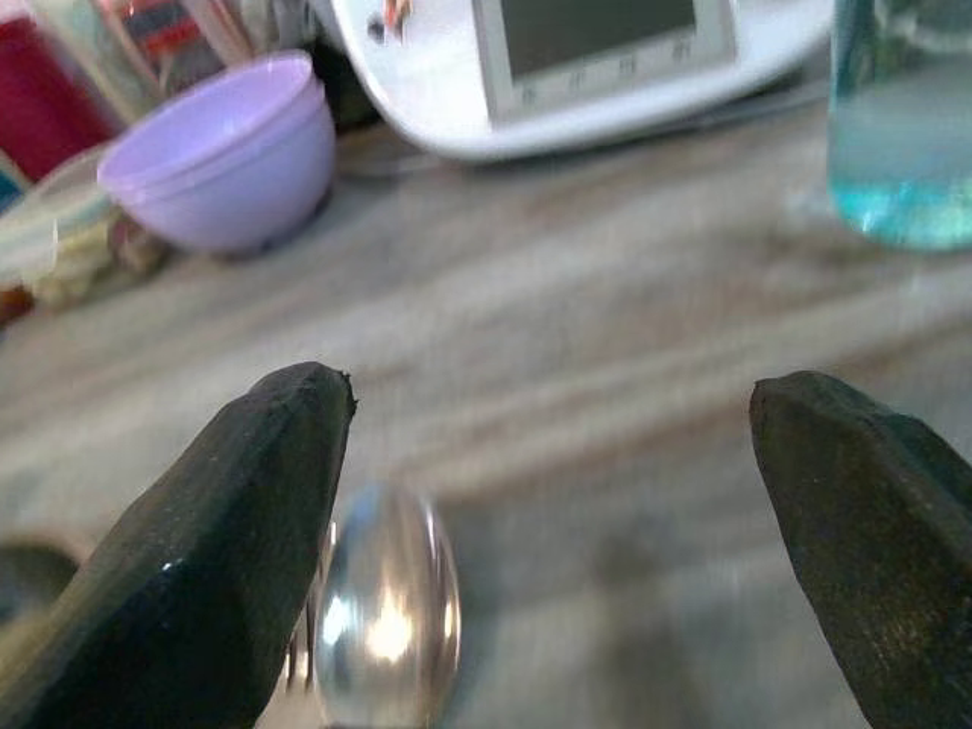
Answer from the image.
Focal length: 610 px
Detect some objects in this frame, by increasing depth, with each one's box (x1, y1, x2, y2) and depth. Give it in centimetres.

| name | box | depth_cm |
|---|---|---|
| silver metal spoon | [313, 486, 460, 729] | 13.9 |
| clear blue glass | [828, 0, 972, 251] | 19.5 |
| white digital display device | [311, 0, 832, 161] | 32.6 |
| purple plastic bowl | [118, 102, 336, 254] | 34.7 |
| purple plastic bowl | [103, 84, 327, 207] | 34.8 |
| purple plastic bowl | [97, 52, 313, 190] | 41.7 |

